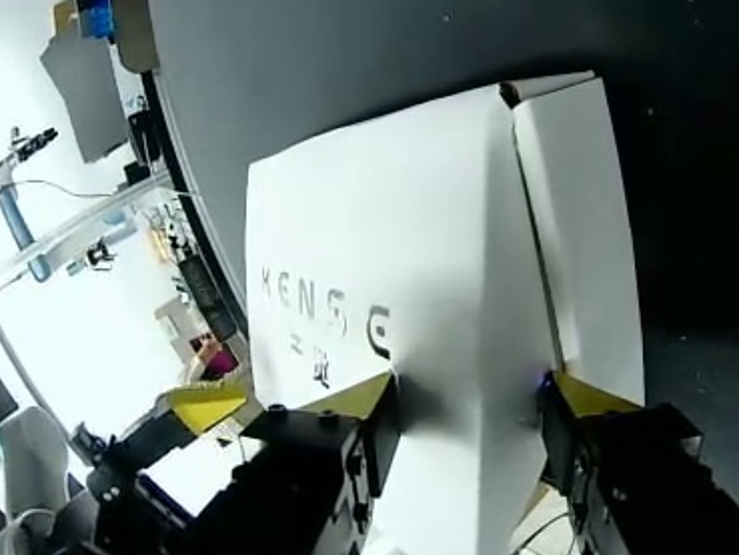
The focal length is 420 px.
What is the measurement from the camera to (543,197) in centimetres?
8.6

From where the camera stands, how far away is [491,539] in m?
0.110

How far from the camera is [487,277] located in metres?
0.091

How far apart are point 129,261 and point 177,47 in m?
3.050

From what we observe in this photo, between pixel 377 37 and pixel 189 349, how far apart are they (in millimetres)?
3593

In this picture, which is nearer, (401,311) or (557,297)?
(557,297)

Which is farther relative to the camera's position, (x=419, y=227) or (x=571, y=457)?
(x=419, y=227)

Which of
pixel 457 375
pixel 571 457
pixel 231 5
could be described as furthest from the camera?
pixel 231 5

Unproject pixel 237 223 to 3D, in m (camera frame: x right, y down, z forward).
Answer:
(-0.171, -0.064, 0.518)

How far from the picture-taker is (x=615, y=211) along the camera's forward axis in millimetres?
97

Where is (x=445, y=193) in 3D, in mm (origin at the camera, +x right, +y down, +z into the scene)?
(17, -20, 95)

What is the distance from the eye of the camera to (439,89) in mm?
139

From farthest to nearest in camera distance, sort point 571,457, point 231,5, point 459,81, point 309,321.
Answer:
point 231,5 > point 309,321 > point 459,81 > point 571,457

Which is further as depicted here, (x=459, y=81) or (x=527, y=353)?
(x=459, y=81)

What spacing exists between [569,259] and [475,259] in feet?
0.076

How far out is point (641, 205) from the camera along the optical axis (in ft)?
0.318

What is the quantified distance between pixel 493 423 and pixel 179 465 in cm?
372.4

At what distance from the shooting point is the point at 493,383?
9.8cm

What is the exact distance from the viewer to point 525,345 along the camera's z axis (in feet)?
0.318

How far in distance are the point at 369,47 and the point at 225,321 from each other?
1397 millimetres

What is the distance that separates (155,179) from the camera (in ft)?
4.037

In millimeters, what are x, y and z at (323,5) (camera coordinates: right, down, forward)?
(-29, -127, 171)

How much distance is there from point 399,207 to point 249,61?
9.13 inches
